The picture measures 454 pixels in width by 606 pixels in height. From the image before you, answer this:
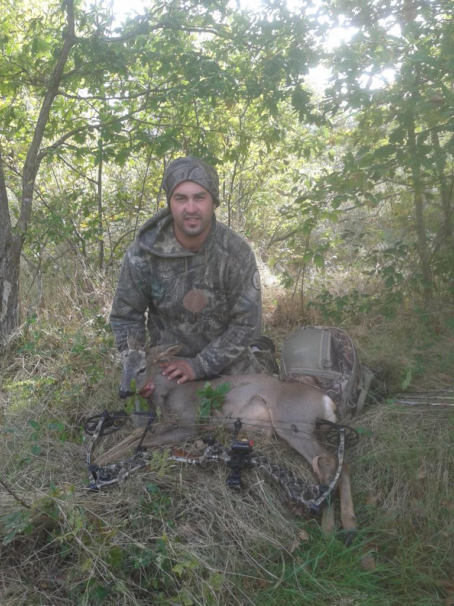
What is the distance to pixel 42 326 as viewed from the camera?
5566mm

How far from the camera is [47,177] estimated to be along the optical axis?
259 inches

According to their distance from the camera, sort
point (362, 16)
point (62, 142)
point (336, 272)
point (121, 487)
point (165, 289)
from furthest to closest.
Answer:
point (336, 272) > point (62, 142) > point (362, 16) > point (165, 289) > point (121, 487)

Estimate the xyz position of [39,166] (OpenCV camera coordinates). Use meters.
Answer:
(-2.12, -1.54, 5.95)

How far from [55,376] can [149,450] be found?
5.99ft

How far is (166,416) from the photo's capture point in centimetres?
363

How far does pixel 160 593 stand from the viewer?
2471 millimetres

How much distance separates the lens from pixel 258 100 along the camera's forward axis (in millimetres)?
5109

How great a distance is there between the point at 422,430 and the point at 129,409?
191cm

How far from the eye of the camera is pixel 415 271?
5.12m

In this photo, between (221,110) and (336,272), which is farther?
(336,272)

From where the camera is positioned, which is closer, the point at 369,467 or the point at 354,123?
the point at 369,467

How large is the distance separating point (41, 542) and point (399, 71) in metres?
3.76

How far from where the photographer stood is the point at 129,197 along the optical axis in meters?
6.50

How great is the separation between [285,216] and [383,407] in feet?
7.20

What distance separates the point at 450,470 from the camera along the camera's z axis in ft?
10.2

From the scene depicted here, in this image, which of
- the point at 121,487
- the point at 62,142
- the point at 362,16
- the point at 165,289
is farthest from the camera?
the point at 62,142

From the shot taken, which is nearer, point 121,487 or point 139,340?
point 121,487

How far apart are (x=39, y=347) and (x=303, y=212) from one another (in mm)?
2909

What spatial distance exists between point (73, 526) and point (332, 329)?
8.05ft

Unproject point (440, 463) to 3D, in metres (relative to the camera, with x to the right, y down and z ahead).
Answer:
(1.26, 0.94, 3.12)

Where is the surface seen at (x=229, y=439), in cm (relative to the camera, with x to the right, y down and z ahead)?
(2, 90, 348)

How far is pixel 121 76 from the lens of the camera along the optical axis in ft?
16.8
